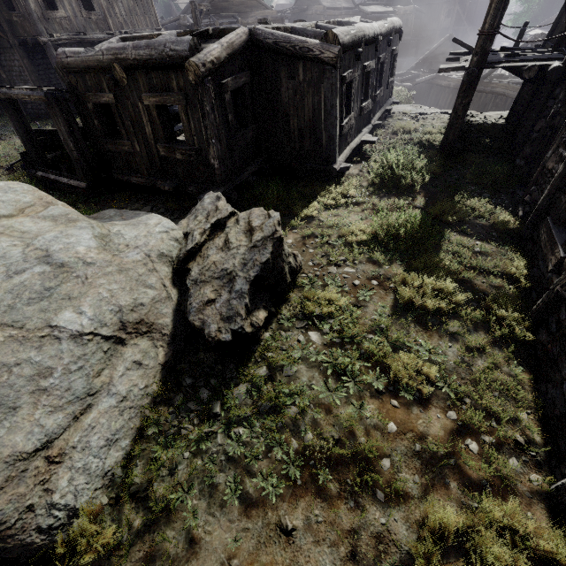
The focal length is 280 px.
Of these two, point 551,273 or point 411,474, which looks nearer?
point 411,474

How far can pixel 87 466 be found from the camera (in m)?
3.02

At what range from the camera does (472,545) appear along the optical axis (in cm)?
262

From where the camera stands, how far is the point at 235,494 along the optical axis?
3016 mm

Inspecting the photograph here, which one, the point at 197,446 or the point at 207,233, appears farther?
the point at 207,233

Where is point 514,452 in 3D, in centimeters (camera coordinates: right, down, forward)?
(260, 191, 319)

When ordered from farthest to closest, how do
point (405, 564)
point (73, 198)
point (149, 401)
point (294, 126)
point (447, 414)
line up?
point (73, 198) → point (294, 126) → point (149, 401) → point (447, 414) → point (405, 564)

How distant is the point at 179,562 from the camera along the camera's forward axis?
8.79ft

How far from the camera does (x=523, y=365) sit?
3945 mm

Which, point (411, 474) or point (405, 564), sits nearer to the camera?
point (405, 564)

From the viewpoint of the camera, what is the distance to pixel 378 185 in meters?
8.20

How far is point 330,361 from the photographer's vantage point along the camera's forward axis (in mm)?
4121

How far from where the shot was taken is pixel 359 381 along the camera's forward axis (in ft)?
12.6

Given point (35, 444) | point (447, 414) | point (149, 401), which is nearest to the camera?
point (35, 444)

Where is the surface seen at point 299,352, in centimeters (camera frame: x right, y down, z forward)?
(25, 105, 427)

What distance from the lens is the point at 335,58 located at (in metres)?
6.69

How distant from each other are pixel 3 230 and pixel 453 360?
6.60m

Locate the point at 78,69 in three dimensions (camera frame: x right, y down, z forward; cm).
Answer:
(-525, -548, 726)

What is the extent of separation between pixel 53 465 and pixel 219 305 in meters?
2.39

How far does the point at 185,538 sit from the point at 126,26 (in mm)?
27455

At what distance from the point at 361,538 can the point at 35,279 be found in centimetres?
479

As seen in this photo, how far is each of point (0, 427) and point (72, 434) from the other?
23.9 inches

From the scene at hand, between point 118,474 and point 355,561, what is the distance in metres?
2.64
